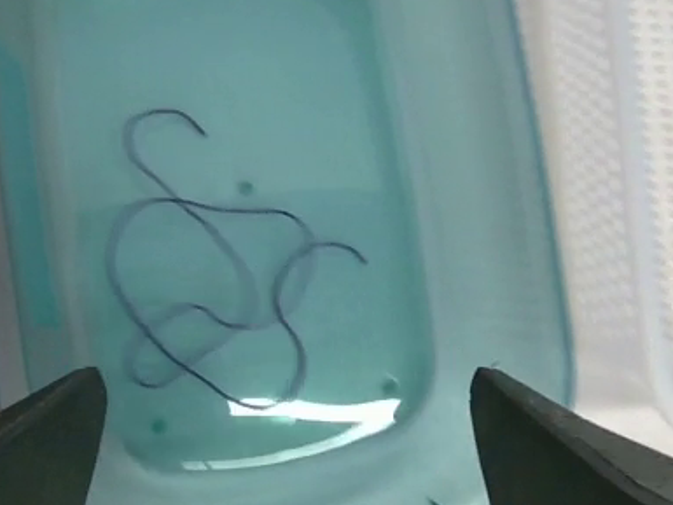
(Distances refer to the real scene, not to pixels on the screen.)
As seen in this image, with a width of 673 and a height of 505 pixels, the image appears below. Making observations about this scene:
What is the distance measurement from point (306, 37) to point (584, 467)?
0.349 meters

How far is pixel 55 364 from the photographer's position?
314 mm

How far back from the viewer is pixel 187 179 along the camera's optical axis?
367 millimetres

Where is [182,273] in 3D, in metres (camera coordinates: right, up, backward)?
(-0.083, -0.012, -0.357)

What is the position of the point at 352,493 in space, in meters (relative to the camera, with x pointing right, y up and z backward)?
(0.007, -0.132, -0.365)

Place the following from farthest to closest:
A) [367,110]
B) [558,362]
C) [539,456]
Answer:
[367,110] → [558,362] → [539,456]

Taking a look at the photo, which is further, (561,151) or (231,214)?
(561,151)

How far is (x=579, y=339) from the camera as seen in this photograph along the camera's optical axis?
1.367ft

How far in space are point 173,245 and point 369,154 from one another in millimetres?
124

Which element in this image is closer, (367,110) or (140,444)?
(140,444)

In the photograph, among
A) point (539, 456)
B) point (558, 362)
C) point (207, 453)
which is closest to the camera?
point (539, 456)

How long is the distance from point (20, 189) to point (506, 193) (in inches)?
9.24

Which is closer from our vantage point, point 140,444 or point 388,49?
point 140,444

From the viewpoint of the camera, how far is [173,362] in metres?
0.347

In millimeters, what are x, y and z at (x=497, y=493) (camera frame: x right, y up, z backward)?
(31, -47, -132)

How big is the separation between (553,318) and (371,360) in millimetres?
103

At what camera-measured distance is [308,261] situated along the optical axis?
0.379 metres

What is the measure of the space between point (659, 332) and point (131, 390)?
252 millimetres

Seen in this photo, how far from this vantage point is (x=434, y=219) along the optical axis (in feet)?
1.279

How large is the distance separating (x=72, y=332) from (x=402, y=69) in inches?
9.14

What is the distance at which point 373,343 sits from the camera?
15.03 inches

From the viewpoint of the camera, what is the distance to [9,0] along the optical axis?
327mm

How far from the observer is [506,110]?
13.65 inches
